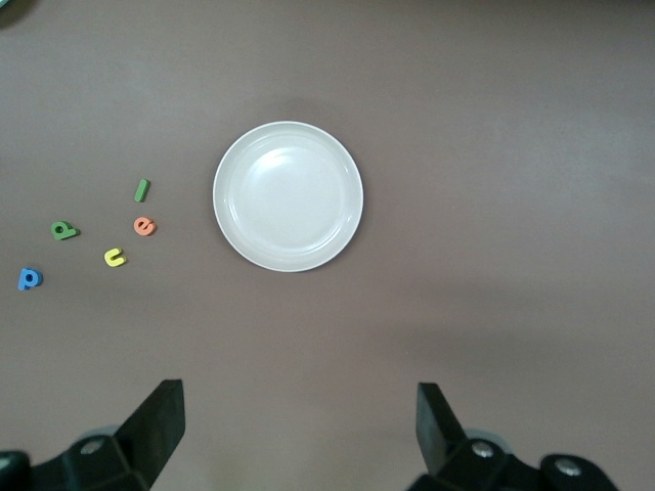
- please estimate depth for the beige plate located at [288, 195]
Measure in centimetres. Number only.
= 54.3
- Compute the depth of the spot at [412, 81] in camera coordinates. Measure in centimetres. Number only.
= 52.2
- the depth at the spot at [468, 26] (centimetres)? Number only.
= 51.0
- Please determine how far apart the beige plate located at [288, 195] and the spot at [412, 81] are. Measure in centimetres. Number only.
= 22.5
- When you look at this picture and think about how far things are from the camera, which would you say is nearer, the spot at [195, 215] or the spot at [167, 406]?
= spot at [167, 406]
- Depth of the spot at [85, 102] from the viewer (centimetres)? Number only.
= 52.7
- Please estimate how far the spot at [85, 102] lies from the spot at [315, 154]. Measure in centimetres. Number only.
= 31.7
